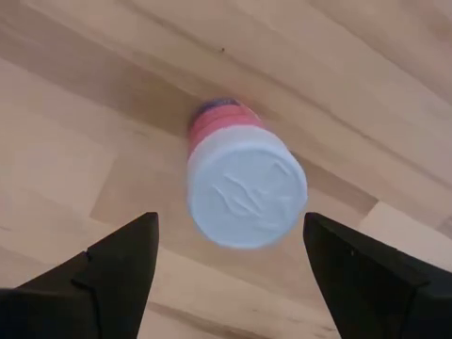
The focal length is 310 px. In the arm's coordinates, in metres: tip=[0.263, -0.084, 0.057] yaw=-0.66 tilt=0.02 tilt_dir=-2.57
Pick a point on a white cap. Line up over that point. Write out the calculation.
White cap: at (247, 179)
Spot straight below the gripper: (235, 223)
Error right in the image ~ 0.002 m
Error up in the image ~ 0.020 m
Image right, in the arm's axes = (cos(yaw), sin(yaw)) = (cos(-0.66), sin(-0.66)) = (0.790, -0.613)
Image up, in the arm's axes = (-sin(yaw), cos(yaw)) = (0.613, 0.790)
Move = error right * image right + error up * image up = 0.002 * (0.790, -0.613) + 0.020 * (0.613, 0.790) = (0.014, 0.015) m
Target = tip + move = (0.263, -0.084) + (0.014, 0.015) = (0.277, -0.069) m
Length of the move = sqrt(0.014**2 + 0.015**2) = 0.021 m
Lined up to begin with (within 0.02 m)? 0.021 >= 0.02, so no
